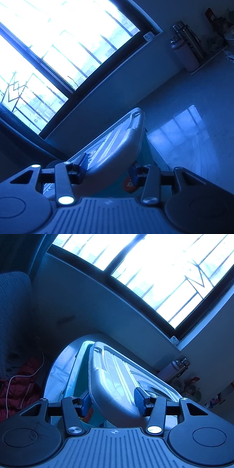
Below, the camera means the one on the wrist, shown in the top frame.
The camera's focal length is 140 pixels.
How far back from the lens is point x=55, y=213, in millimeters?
43mm
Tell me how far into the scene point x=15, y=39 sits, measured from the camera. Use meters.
0.771m
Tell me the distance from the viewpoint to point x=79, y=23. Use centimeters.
82.6cm
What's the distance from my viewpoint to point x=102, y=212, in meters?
0.047m
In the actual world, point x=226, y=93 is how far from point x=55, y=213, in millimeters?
510mm
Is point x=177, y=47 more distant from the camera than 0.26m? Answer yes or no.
Yes
